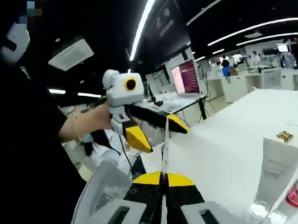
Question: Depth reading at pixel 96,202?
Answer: Roughly 0.159 m.

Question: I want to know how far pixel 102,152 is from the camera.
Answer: 0.769 m.

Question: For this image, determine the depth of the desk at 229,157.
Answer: 0.285 m from the camera.

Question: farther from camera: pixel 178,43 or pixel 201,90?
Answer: Pixel 201,90 is the more distant one.

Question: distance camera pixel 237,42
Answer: Its depth is about 3.374 m.

